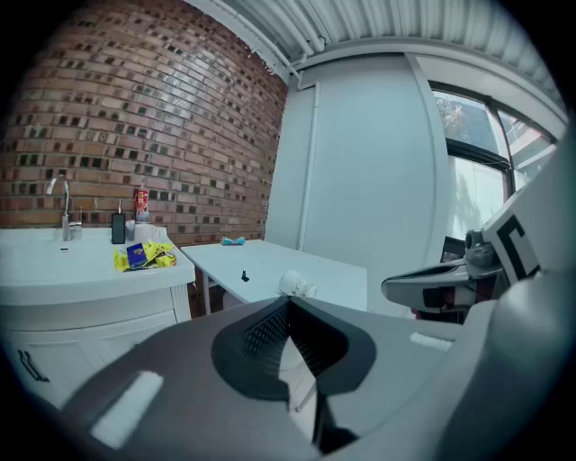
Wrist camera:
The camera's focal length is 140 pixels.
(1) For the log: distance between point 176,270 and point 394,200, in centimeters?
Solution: 112.3 cm
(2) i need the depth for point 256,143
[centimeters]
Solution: 100.2 cm
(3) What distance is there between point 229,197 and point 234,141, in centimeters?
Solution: 41.2 cm
